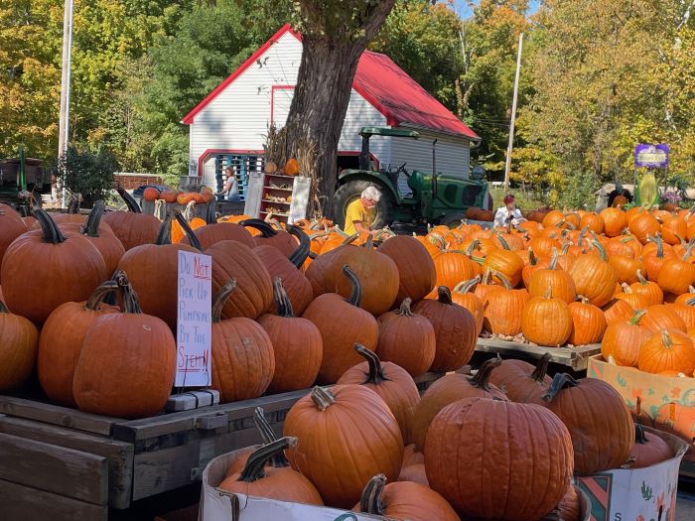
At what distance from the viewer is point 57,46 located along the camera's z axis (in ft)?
141

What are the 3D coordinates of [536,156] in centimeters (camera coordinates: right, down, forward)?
(874, -482, 3975)

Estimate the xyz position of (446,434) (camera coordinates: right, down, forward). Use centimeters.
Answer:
(28, 49, 244)

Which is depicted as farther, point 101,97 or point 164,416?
point 101,97

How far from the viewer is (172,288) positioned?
10.1 feet

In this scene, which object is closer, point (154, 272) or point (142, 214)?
point (154, 272)

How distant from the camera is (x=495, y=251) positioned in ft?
22.8

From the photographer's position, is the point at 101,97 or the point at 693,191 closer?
the point at 693,191

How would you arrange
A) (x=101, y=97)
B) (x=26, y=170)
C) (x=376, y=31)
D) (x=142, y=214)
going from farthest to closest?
(x=101, y=97) → (x=26, y=170) → (x=376, y=31) → (x=142, y=214)

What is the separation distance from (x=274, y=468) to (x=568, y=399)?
4.09 feet

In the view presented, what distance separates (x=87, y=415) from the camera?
2.69 m

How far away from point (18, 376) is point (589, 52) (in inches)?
1301

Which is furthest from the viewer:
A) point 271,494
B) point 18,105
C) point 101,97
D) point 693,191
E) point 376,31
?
point 101,97

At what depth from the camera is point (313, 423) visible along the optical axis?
252 centimetres

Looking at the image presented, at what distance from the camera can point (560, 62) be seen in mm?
34719

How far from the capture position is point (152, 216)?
158 inches

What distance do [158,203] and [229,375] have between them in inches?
264

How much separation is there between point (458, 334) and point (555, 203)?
3353 centimetres

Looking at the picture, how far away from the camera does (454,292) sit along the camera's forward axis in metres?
5.97

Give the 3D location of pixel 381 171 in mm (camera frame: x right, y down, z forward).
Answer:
(709, -1849, 17797)

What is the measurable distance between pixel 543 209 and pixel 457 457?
11.3 m

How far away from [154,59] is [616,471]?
3600cm

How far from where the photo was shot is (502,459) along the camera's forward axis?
2365 mm
